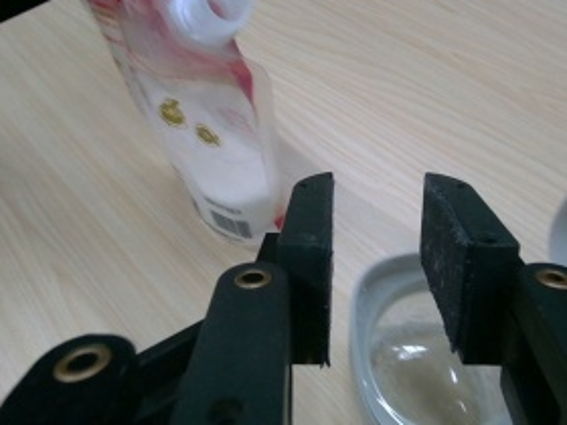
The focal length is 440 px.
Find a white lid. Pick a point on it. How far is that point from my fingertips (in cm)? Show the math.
Where the fingertips would meet: pixel (376, 207), depth ≈ 11.2 cm
White lid: pixel (211, 5), depth ≈ 13.9 cm
Ahead = object depth − fingertip depth = 13.9 − 11.2 = 2.7 cm
Right of the fingertips ≈ -5.0 cm
Down from the fingertips ≈ -6.3 cm
Straight-line distance = √(ahead² + right² + down²) = √(2.7² + (-5.0)² + (-6.3)²) = 8.5 cm
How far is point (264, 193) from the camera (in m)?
0.236
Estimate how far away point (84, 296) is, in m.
0.284
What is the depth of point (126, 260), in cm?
29.8
